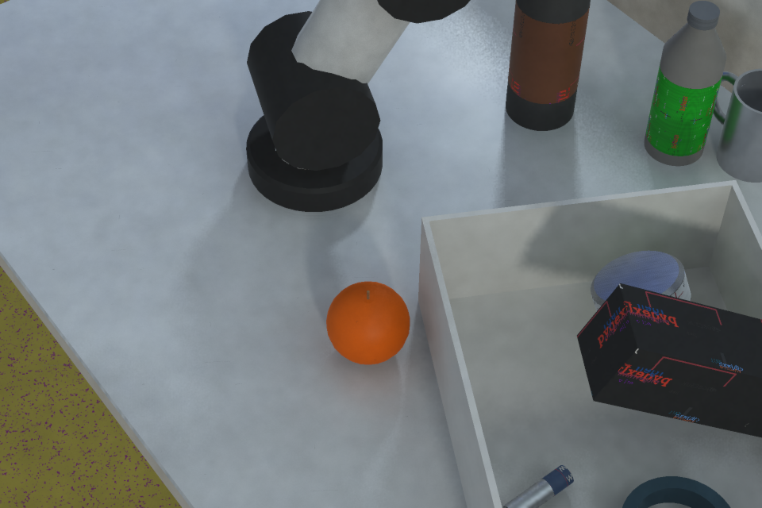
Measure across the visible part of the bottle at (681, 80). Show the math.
Physical size ≈ 6.3 cm
Edges: (657, 75), (718, 90)
Size in the image = √((718 - 657)² + (90 - 75)²) = 63 px
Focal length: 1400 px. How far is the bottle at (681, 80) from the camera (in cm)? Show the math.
Distance = focal length · physical size / size in the image = 1400 · 6.3 / 63 = 140.0 cm
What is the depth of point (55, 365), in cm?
219.5
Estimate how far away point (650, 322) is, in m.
1.106
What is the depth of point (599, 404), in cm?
128.5
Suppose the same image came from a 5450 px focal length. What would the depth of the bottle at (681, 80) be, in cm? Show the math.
Distance = focal length · physical size / size in the image = 5450 · 6.3 / 63 = 545.0 cm
